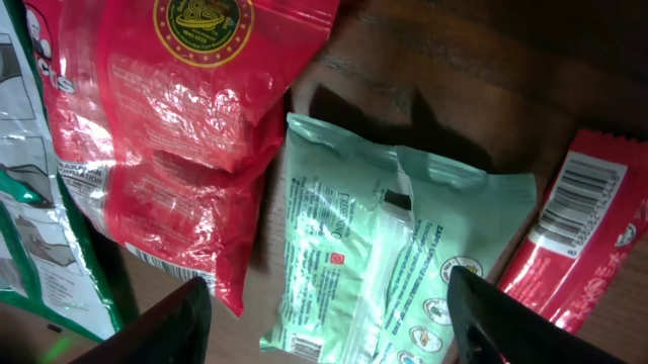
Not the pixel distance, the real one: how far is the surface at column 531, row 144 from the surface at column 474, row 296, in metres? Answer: Best guess: 0.059 m.
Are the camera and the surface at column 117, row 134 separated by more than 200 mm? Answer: No
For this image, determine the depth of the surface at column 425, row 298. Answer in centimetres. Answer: 11.7 cm.
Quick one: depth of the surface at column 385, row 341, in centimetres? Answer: Roughly 13.7 cm.
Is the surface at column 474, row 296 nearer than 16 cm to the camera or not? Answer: Yes
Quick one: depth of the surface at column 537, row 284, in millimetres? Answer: 116 mm, roughly.
